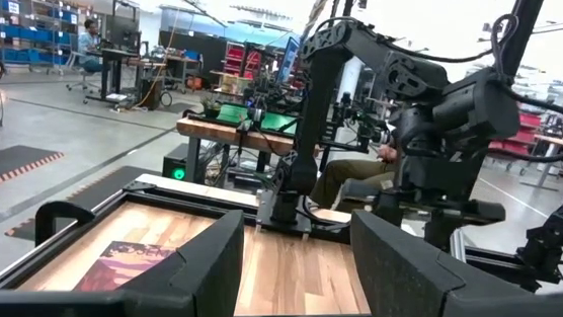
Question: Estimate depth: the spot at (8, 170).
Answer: 2.58 meters

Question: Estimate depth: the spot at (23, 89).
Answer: 5.04 meters

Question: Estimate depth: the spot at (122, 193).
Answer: 0.73 meters

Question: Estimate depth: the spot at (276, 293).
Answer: 0.54 meters

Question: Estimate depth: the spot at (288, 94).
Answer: 2.09 meters

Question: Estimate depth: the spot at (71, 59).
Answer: 5.38 meters

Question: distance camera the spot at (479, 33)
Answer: 4.54 meters

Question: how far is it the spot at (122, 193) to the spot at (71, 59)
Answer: 5.88 meters

